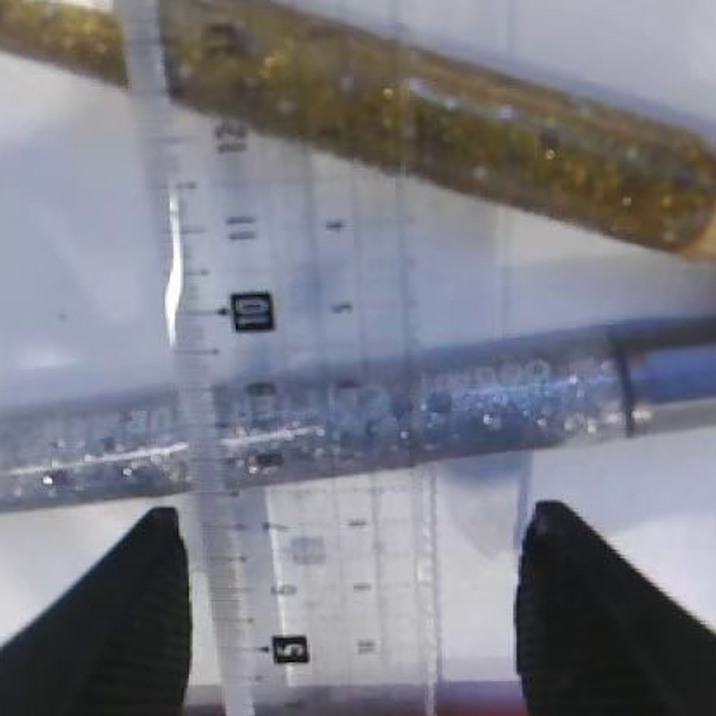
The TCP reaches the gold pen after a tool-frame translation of 0.5 cm to the left, 6.2 cm up and 0.1 cm back.
